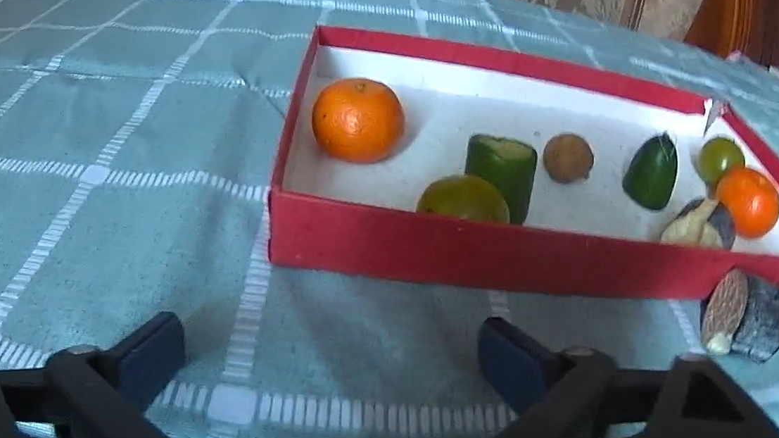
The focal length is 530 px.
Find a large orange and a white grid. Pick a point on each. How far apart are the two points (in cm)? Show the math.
Large orange: pixel (359, 120), depth ≈ 23.3 cm
White grid: pixel (94, 175), depth ≈ 22.6 cm
Gap across the image ≈ 12.4 cm
Depth gap = 23.3 − 22.6 = 0.7 cm
Straight-line distance = √(gap across the image² + depth gap²) = √(12.4² + 0.7²) = 12.4 cm
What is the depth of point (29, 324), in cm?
15.3
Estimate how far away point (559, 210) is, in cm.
23.8
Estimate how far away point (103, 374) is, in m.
0.101
